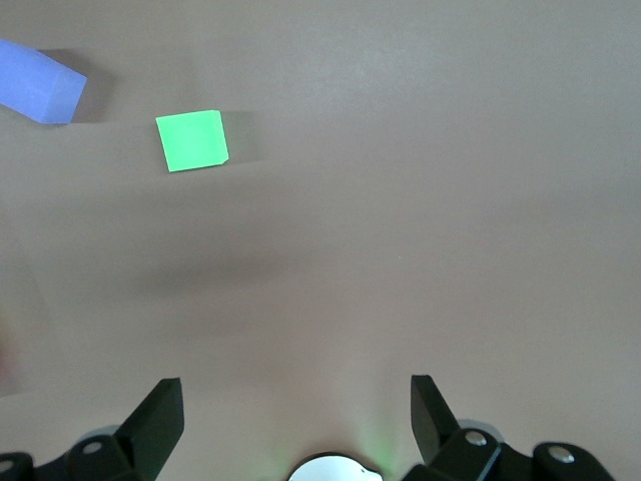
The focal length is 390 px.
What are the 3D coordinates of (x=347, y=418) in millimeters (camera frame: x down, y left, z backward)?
(290, -40, -637)

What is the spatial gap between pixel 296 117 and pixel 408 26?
0.572ft

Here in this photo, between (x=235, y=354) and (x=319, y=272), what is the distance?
0.592ft

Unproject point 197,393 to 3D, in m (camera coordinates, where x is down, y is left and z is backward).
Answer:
(0.233, 0.193, -0.595)

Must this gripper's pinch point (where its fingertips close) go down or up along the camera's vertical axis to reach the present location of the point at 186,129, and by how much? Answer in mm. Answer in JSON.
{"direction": "up", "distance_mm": 184}

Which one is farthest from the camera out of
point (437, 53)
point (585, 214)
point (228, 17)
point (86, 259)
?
point (585, 214)

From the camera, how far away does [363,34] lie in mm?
468

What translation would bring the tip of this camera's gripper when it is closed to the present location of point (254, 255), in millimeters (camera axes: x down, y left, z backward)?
(-42, 83, -373)

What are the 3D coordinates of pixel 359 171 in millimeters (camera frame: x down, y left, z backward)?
(-94, -48, -517)

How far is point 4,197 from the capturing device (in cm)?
48.3

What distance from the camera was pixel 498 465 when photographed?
97 millimetres

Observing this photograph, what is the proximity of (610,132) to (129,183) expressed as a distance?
25.72 inches

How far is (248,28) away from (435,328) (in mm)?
489

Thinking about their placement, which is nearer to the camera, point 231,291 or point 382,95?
point 382,95

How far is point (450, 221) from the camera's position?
551 millimetres

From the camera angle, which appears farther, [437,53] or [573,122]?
[573,122]

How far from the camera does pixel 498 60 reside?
0.492m

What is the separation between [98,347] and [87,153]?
27.5 cm

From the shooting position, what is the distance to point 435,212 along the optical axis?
54.5cm

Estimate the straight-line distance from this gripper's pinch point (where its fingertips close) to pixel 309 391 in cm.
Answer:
48.4

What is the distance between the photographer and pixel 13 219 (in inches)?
19.37

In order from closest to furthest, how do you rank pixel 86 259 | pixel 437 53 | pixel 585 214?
1. pixel 437 53
2. pixel 86 259
3. pixel 585 214

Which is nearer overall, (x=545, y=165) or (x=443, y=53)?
(x=443, y=53)

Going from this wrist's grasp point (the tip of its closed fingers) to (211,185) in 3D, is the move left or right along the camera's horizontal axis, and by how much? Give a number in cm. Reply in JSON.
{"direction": "left", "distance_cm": 13.4}

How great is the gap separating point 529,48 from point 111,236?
59.5cm

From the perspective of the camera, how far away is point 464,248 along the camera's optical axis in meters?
0.566

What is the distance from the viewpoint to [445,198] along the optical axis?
0.540 metres
